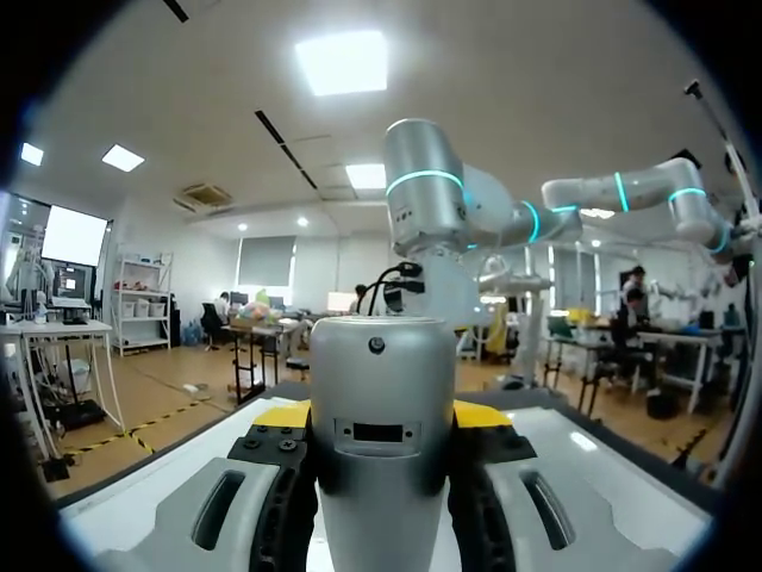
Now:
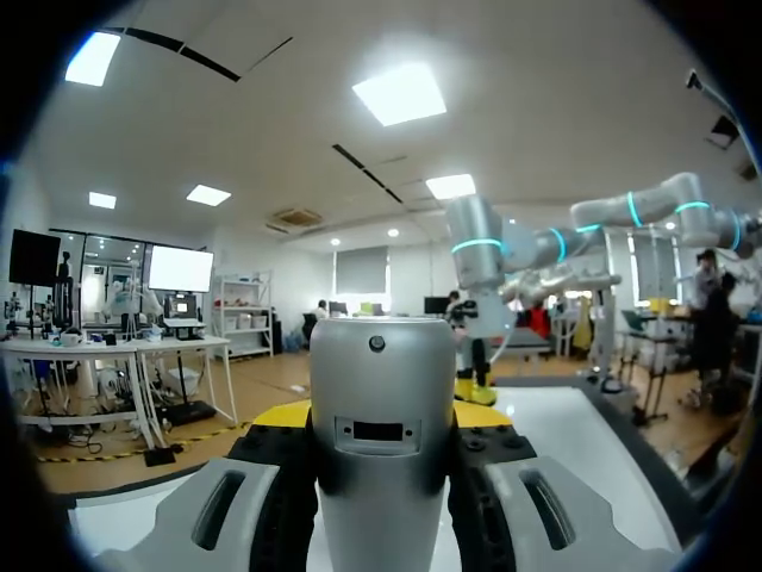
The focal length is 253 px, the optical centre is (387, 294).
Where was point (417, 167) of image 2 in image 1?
[339, 149]
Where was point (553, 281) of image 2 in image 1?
[483, 278]
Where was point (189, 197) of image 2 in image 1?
[105, 158]
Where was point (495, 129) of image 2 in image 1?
[434, 118]
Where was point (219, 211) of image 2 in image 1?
[131, 178]
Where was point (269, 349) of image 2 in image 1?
[167, 341]
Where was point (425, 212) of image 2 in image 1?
[339, 202]
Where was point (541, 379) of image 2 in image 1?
[492, 397]
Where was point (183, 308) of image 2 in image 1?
[72, 284]
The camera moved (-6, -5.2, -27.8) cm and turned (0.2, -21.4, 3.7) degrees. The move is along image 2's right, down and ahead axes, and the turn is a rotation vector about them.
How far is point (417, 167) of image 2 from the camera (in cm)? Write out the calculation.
In image 1: (339, 149)
Lens distortion: too large to triangulate
Depth by eye ≈ 274.7 cm
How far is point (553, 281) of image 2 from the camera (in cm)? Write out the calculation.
In image 1: (483, 278)
Lens distortion: too large to triangulate
Depth by eye ≈ 135.9 cm
